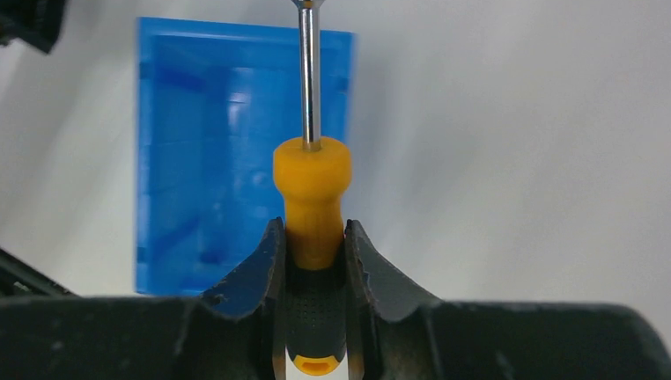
- How far back from the lens is the point at (328, 95)?
A) 0.147 metres
B) 0.282 metres
- B)
- does the point at (372, 98) sit further than 0.8 metres away from the lens
A) No
B) Yes
- A)
- For my depth test, please say which of the point at (156, 232) and the point at (441, 75) is the farther object.
A) the point at (156, 232)
B) the point at (441, 75)
- B)
- What's the distance from my viewpoint to the point at (614, 31)?
A) 0.372 metres
B) 0.526 metres
- A)
- What distance is the point at (545, 68) from the camera at?
A) 0.376 metres
B) 0.685 metres
- A)
